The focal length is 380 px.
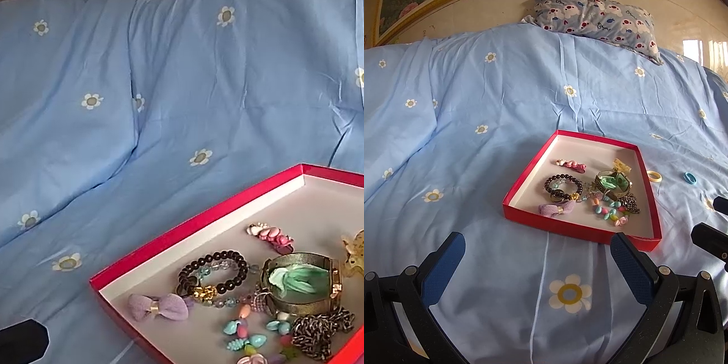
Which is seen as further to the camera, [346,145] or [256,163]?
[256,163]

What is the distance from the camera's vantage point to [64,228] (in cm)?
63.4

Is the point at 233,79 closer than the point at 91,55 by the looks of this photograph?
Yes

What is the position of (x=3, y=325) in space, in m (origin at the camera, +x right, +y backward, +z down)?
(-0.225, -0.396, 0.153)

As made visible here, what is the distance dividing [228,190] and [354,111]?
0.227 m

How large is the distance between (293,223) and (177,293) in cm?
14.4

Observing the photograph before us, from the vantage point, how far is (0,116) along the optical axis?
30.72 inches

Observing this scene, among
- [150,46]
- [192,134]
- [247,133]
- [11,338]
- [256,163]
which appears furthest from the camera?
[150,46]

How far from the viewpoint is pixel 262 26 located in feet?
2.123

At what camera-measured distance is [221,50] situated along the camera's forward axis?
72.1 cm

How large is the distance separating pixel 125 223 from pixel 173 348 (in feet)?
1.042

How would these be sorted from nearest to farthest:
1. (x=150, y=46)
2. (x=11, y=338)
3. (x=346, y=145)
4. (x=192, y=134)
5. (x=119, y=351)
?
(x=11, y=338)
(x=119, y=351)
(x=346, y=145)
(x=192, y=134)
(x=150, y=46)

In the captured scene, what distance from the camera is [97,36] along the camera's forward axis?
933mm

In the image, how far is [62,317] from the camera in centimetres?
34.2

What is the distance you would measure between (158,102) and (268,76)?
293 mm

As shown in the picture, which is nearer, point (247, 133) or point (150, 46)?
point (247, 133)

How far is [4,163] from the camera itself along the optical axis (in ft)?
2.390

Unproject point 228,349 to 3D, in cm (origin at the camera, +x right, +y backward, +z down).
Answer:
(2.8, -23.2, 11.0)

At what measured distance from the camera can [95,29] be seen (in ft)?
3.079

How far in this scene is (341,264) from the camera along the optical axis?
28.3 centimetres

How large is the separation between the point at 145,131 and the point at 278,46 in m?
0.372

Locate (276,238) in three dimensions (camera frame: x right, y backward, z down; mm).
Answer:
(85, -328, 51)

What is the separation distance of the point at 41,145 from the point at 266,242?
60.4 centimetres
